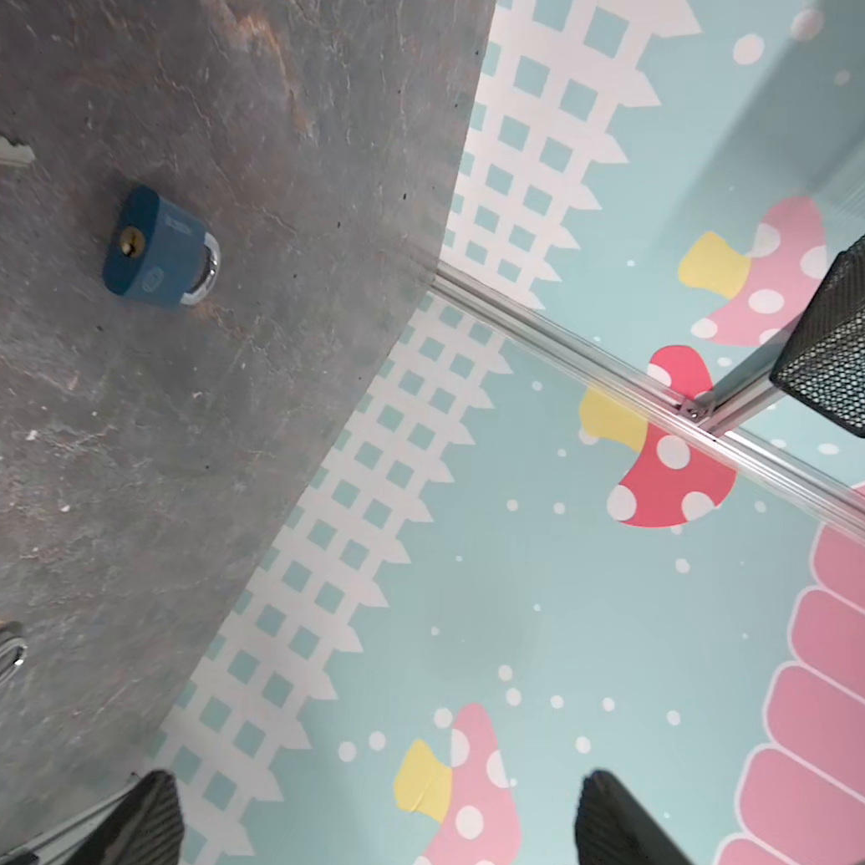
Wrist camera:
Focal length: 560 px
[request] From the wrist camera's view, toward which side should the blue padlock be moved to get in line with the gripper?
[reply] right
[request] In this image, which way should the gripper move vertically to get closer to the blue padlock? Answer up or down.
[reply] up
